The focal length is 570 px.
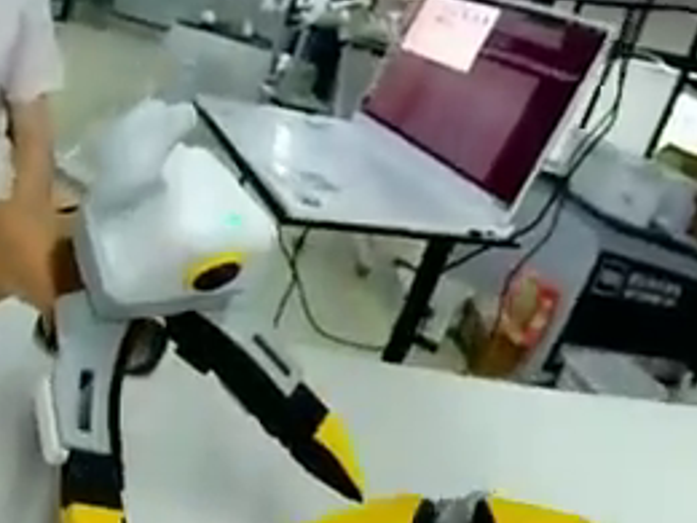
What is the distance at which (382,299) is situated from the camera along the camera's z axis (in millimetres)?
2469

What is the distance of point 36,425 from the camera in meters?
0.301

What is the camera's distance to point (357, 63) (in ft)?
9.386

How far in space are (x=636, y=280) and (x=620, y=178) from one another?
1.351ft

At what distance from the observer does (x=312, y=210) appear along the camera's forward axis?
1.504 ft

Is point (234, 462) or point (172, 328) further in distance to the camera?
point (234, 462)

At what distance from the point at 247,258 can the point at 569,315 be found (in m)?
2.037

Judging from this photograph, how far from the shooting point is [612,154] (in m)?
2.005

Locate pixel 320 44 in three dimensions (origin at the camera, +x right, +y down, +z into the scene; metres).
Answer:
(-0.263, -1.731, 4.322)

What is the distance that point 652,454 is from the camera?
0.502 metres

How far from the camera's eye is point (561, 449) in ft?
1.544

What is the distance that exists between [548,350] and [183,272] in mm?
2082

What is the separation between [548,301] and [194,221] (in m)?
2.017

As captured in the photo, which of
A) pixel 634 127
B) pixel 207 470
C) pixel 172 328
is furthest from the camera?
pixel 634 127

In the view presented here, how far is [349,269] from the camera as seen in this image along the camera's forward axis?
2.639 metres

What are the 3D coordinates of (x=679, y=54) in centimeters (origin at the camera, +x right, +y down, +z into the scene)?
(266.6, -170.5, 384.5)

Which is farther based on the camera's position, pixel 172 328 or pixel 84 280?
pixel 172 328

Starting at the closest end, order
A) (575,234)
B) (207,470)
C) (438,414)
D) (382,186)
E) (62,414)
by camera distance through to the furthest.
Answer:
(62,414) → (207,470) → (438,414) → (382,186) → (575,234)

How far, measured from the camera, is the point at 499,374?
84.37 inches

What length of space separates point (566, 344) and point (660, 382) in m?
0.480

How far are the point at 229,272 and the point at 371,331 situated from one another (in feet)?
6.567

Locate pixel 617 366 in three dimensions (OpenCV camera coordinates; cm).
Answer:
(106.6, 43.2, 206.4)

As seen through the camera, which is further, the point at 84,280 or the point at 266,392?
the point at 266,392
